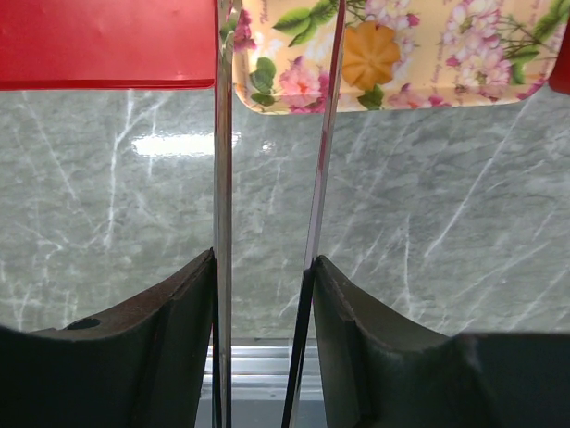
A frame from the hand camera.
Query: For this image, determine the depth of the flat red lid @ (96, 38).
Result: 25.1 cm
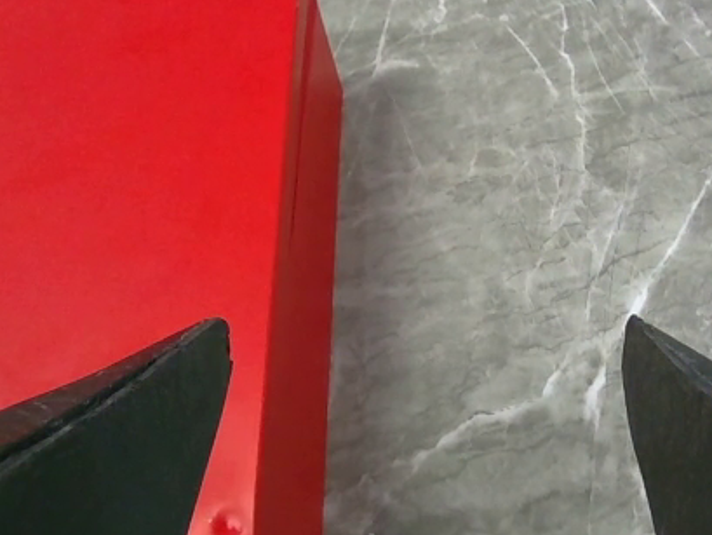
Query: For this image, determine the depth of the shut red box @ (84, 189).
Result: 23.5 cm
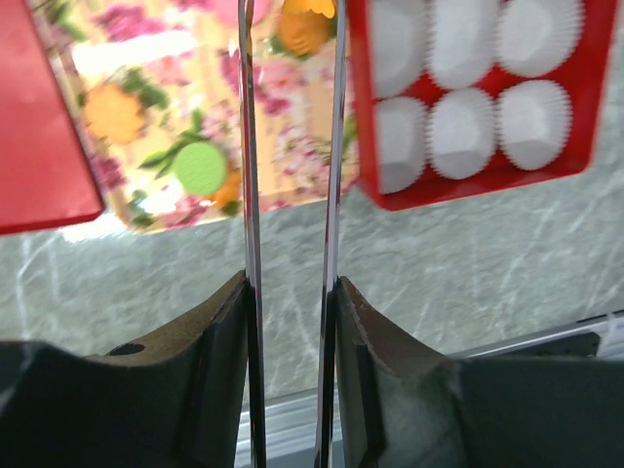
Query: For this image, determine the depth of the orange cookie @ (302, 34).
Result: 29.1 cm
